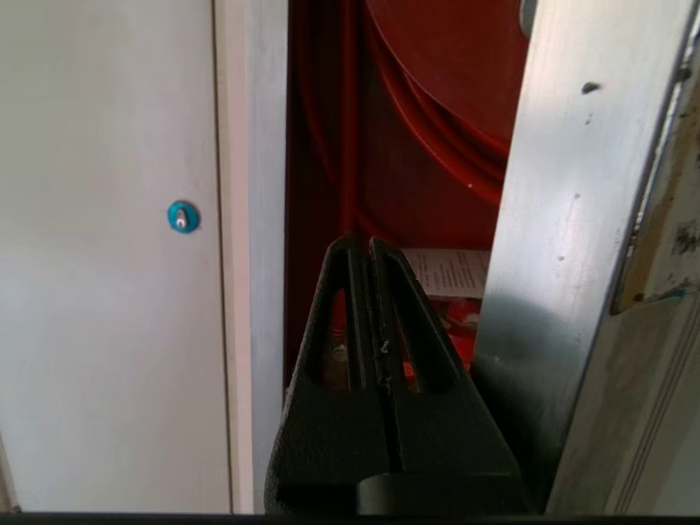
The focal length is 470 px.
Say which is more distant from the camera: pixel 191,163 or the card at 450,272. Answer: pixel 191,163
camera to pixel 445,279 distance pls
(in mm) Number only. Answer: 513
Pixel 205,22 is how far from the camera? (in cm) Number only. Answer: 62
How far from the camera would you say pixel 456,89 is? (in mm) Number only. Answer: 427
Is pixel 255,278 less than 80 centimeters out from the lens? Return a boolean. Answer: True
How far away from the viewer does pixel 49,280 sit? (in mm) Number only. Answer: 779
